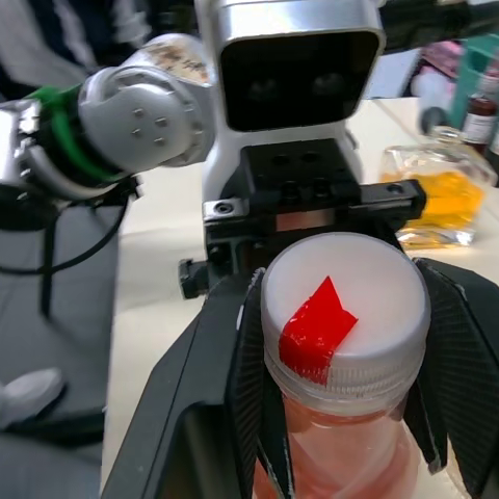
**Question:** If something struck the white cap at pixel (371, 371) on its right as seen in the photo, would the white cap at pixel (371, 371) move toward the edge or the middle of the frame?
**Answer:** The middle

**Question:** Poking the white cap at pixel (371, 371) so it moves toward the image's vertical centre line: right or left side?
**Answer:** Right

